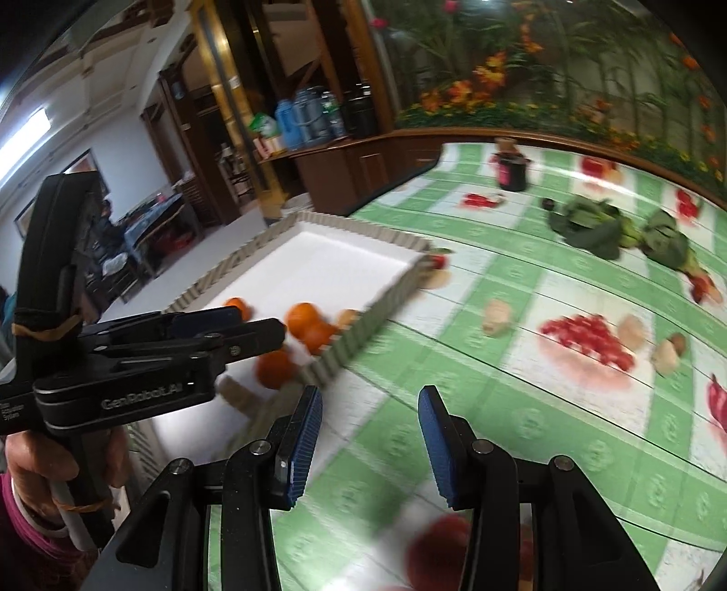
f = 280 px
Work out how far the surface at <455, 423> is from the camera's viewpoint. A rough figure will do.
Around 89mm.
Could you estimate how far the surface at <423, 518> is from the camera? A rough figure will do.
Around 132mm.
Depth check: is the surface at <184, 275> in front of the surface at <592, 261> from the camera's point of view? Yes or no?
No.
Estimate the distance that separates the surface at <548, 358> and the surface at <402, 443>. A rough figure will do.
Around 128mm.
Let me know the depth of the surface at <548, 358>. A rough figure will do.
Around 183mm.
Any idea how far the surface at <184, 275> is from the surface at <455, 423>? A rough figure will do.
Around 3196mm.
